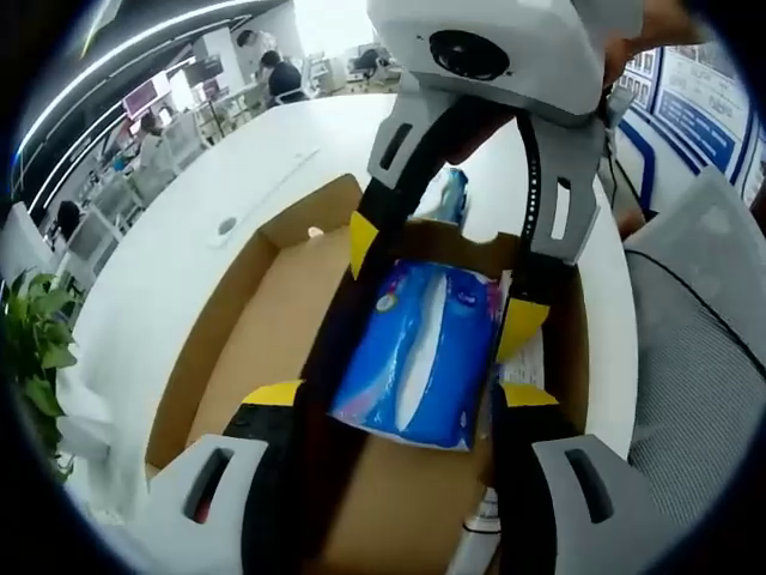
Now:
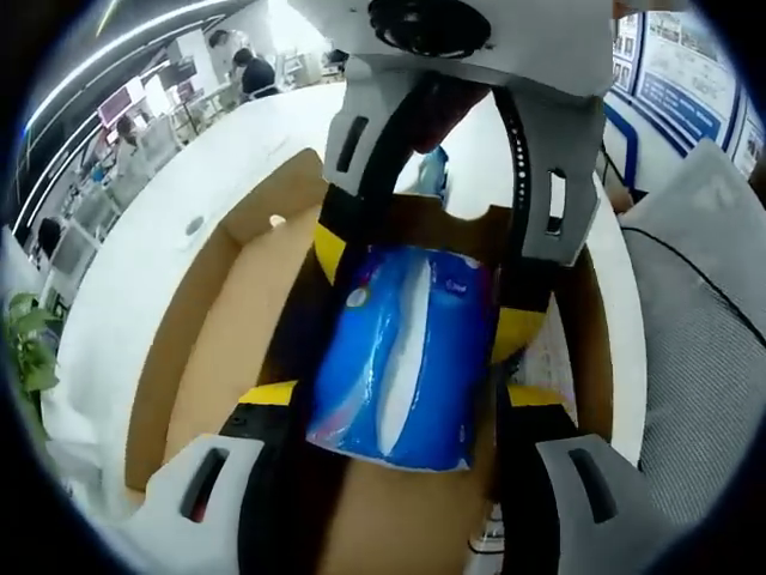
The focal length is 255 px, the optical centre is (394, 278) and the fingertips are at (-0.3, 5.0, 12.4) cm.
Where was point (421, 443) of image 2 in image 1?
[431, 423]
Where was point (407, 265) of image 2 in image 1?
[428, 278]
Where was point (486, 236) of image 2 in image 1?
[494, 257]
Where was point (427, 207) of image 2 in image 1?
[446, 231]
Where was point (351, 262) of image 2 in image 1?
[384, 274]
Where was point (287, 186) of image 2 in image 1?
[326, 205]
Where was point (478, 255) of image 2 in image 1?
[487, 272]
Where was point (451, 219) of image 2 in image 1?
[466, 242]
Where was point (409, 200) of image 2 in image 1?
[431, 224]
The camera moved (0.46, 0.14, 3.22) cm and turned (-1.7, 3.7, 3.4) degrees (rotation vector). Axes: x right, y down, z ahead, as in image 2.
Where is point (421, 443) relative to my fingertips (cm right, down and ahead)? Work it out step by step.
Match in image 1: (431, 423)
Lens distortion: too large to triangulate
Depth by eye: about 10.0 cm
Right of the camera: about 1.3 cm
Down from the camera: about 7.7 cm
Offset = (right, down, depth) - fingertips = (1.3, 7.7, 10.0) - (-0.3, 5.0, 12.4) = (1.6, 2.7, -2.4) cm
Between the fingers? no
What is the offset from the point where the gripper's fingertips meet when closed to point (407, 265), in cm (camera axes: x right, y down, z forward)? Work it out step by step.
Match in image 1: (428, 278)
Lens distortion: small
With the camera's turn undone = (428, 278) rotated by (1.7, -3.7, -3.4) degrees = (411, 269)
Parallax in x = 411 - 407 = 4 px, too small to triangulate
Depth by eye: about 15.0 cm
Right of the camera = (x - centre x) * depth / focal length = (407 - 394) * 15.0 / 255 = 0.8 cm
Down from the camera = (y - centre y) * depth / focal length = (265 - 278) * 15.0 / 255 = -0.8 cm
Offset = (right, down, depth) - fingertips = (0.8, -0.8, 15.0) - (-0.3, 5.0, 12.4) = (1.1, -5.8, 2.6) cm
Between the fingers? no
